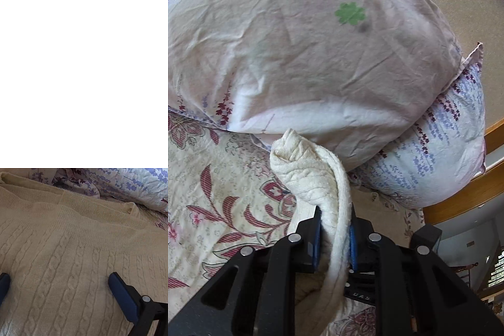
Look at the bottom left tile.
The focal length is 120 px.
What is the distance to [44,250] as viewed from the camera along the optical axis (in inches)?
4.26

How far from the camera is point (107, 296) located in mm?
106

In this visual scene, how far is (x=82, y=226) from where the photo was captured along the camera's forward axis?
13.4 centimetres

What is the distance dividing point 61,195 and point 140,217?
0.120 metres

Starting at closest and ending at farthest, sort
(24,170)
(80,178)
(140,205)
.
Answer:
(24,170), (80,178), (140,205)

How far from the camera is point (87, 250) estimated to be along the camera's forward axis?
12.3 centimetres

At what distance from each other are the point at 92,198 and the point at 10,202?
0.110 meters

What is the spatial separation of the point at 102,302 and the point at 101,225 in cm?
8.9

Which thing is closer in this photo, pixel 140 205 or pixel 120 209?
pixel 120 209

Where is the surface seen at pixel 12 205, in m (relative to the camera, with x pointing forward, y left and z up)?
(0.119, 0.088, 0.058)

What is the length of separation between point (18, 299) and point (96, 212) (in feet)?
0.431

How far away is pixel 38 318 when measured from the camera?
0.082 m

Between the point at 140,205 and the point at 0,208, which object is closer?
the point at 0,208

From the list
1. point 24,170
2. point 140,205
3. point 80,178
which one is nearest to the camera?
point 24,170

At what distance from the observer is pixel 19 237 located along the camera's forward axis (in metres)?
0.107

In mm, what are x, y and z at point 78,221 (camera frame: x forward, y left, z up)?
(135, 5, 36)

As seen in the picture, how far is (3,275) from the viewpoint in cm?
8.4

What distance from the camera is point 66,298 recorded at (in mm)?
96

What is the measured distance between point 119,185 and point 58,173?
0.090 m

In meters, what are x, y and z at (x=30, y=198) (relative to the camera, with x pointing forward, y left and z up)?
(0.127, 0.066, 0.068)

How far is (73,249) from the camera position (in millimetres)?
119

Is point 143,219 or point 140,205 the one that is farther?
point 140,205

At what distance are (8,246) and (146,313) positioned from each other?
0.426 feet
